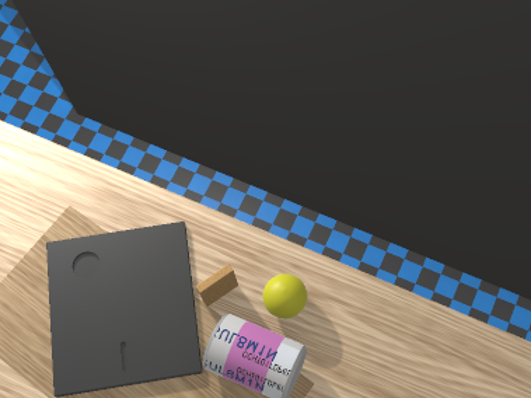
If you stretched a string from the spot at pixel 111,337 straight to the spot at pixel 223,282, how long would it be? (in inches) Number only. 6
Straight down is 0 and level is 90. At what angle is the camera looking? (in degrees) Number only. 22
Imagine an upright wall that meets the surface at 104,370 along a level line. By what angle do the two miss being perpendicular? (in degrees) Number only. 0
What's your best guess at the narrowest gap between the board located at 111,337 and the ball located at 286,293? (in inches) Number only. 4
